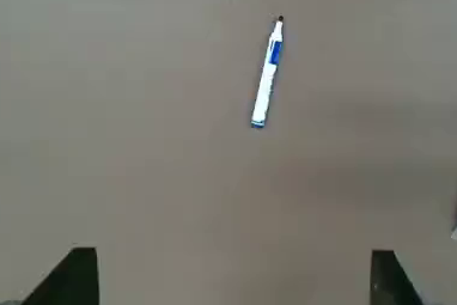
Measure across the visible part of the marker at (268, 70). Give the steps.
True size ≈ 13.7 cm
Opposite edges: (256, 127), (281, 15)
Apparent size = √((281 - 256)² + (127 - 15)²) = 115 px
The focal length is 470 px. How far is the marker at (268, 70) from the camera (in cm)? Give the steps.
Depth = focal length × true size / apparent size = 470 × 13.7 / 115 = 56.0 cm
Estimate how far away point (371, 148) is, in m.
0.577
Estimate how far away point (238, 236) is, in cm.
58.6
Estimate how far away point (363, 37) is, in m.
0.560
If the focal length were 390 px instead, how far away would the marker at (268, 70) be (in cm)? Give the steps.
Depth = focal length × true size / apparent size = 390 × 13.7 / 115 = 46.5 cm
